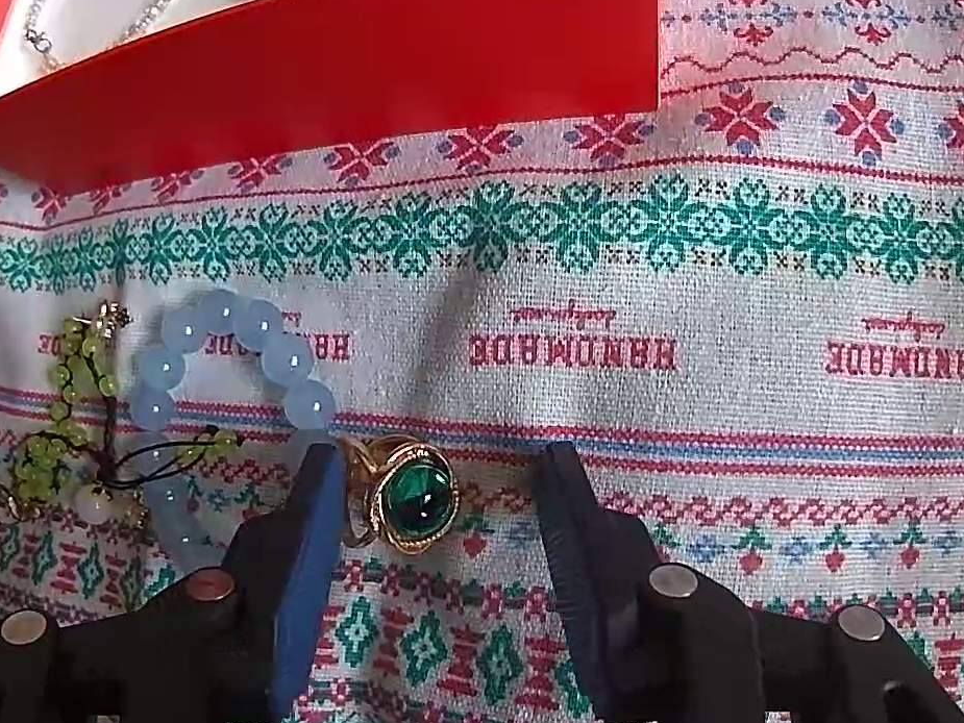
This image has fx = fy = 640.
Check whether the width of the green stone at (421, 500) is under 36 mm.
(1) Yes
(2) No
Answer: 1
What's the distance to the green stone at (421, 500) from the camera position?
(1) 81 mm
(2) 126 mm
Answer: 2
Estimate how far from the lens the red box is.
(1) 28 mm
(2) 105 mm
(3) 67 mm
(4) 43 mm
Answer: 2
What's the distance between the green stone at (421, 500) and the patterned bedspread at (919, 313)?
(1) 75 mm
(2) 111 mm
(3) 164 mm
Answer: 2
